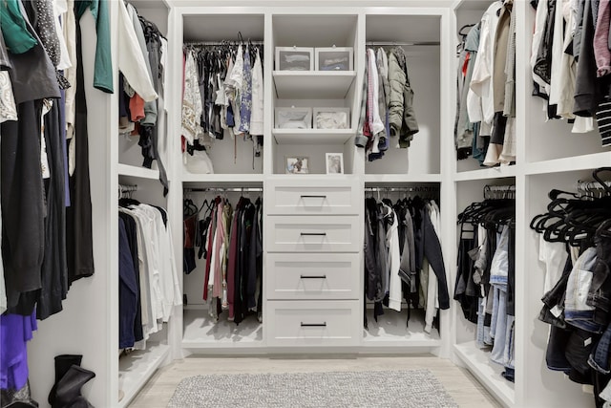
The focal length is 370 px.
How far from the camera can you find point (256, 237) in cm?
238

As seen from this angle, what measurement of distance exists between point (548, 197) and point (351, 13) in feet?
5.17

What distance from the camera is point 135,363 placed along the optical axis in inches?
82.2

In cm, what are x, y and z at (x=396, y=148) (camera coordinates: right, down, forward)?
(73, -44, 293)

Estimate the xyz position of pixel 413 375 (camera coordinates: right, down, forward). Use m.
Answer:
(0.63, 0.99, 2.13)

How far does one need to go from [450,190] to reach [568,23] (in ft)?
3.84

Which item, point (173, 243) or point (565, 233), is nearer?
point (565, 233)

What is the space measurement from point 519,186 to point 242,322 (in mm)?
1956

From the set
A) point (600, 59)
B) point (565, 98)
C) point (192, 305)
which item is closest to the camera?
point (600, 59)

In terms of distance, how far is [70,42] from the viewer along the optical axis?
4.75 ft

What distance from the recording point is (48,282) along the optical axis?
1.28 meters

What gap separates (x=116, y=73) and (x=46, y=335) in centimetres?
117

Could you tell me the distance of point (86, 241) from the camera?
1506mm

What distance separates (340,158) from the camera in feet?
8.53

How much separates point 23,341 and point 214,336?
4.16 feet

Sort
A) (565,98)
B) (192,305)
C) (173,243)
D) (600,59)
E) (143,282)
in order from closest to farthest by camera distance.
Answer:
(600,59) < (565,98) < (143,282) < (173,243) < (192,305)

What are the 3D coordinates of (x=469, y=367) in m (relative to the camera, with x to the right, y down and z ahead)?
(0.96, 0.96, 2.16)

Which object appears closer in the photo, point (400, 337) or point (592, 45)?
point (592, 45)

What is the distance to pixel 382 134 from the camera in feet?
7.62

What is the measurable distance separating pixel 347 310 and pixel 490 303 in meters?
0.81

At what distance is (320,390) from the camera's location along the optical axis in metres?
1.98

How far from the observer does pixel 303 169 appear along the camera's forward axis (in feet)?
8.86

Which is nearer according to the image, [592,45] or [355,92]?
[592,45]
